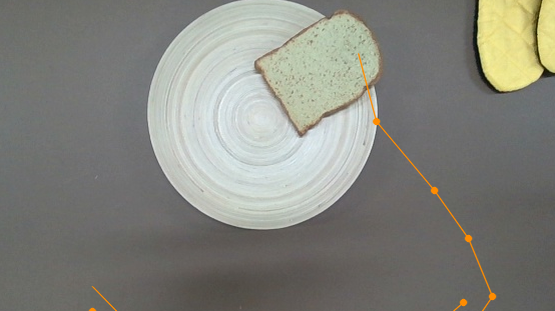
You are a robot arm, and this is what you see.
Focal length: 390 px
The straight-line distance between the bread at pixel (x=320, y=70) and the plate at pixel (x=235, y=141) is 0.15 m.
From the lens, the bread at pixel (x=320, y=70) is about 0.50 m away.
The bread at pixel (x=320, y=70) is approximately 0.14 m in width.
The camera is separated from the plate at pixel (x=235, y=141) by 0.54 m.
